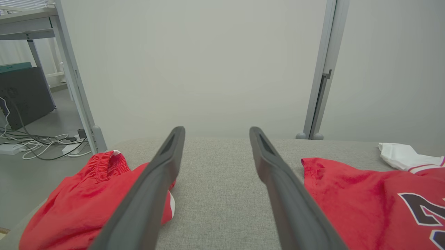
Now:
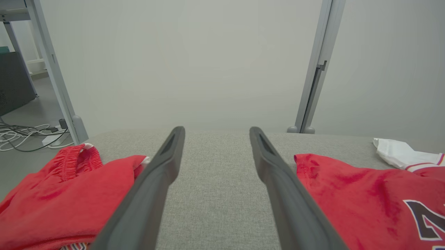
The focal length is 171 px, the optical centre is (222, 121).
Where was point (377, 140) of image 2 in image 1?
[381, 144]
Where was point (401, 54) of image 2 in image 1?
[404, 61]
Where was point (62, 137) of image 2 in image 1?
[80, 146]
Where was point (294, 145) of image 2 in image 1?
[301, 150]
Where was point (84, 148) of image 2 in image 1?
[112, 154]
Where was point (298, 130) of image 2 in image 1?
[307, 137]
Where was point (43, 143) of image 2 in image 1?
[63, 152]
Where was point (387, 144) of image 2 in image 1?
[391, 148]
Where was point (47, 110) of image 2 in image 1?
[65, 120]
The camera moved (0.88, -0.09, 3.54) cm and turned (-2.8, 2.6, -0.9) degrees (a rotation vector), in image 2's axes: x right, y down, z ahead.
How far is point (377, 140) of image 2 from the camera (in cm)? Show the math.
In image 1: (381, 144)
Lens distortion: too large to triangulate
Estimated depth ≈ 36.4 cm
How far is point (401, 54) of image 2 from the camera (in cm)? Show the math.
In image 1: (404, 61)
Lens distortion: too large to triangulate
Estimated depth ≈ 55.2 cm
